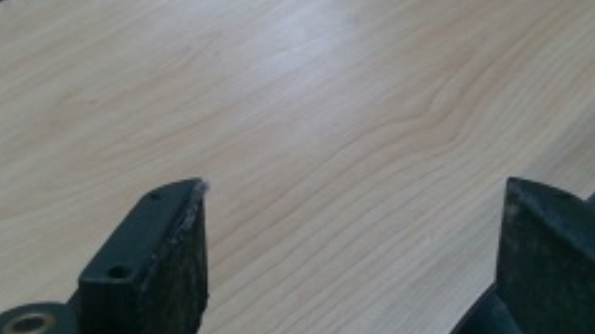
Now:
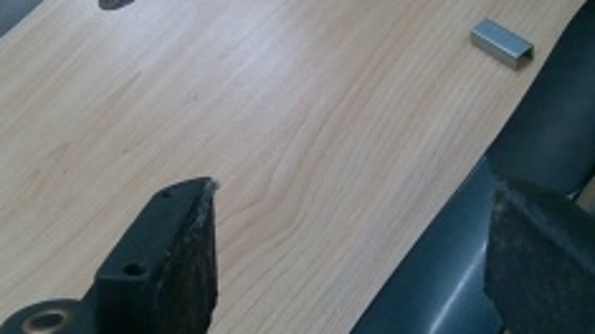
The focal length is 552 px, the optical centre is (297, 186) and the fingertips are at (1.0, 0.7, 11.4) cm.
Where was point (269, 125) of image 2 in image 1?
[432, 56]
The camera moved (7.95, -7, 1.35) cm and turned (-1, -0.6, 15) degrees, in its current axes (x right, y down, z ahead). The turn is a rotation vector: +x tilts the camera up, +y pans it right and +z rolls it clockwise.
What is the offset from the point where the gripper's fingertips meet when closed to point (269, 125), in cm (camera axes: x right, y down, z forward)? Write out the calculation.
In image 1: (432, 56)
Lens distortion: small
With the camera's turn undone = (432, 56) rotated by (1, 0.6, -15) degrees = (399, 14)
Parallax in x = 399 - 269 = 130 px
Pixels from centre = 399 - 297 = 102 px
Depth = (focal length * move right - pixels from centre * move ahead) / parallax = (552 * 7.95 - 102 * 1.35) / 130 = (4388.4 - 137.7) / 130 = 4250.7 / 130 = 32.7 cm
Right of the camera = (x - centre x) * depth / focal length = (269 - 297) * 32.7 / 552 = -1.7 cm
Down from the camera = (y - centre y) * depth / focal length = (125 - 186) * 32.7 / 552 = -3.6 cm
Offset = (right, down, depth) - fingertips = (-1.7, -3.6, 32.7) - (1.0, 0.7, 11.4) = (-2.7, -4.3, 21.3) cm
Is that point where the fingertips would close? no
